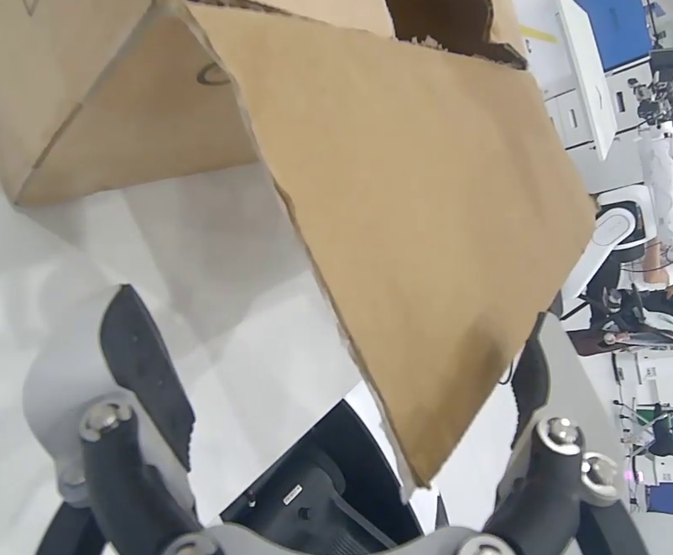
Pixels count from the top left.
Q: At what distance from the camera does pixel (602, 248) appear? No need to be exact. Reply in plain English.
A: In this image, the depth of pixel (602, 248) is roughly 174cm.
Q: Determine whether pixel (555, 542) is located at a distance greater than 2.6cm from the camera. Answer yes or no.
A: Yes.
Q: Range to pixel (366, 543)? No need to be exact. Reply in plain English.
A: Along the camera's viewing axis, pixel (366, 543) is 71cm out.
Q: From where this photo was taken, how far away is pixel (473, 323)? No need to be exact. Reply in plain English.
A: The range from the camera to pixel (473, 323) is 12cm.
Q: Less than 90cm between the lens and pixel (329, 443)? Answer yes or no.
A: Yes.
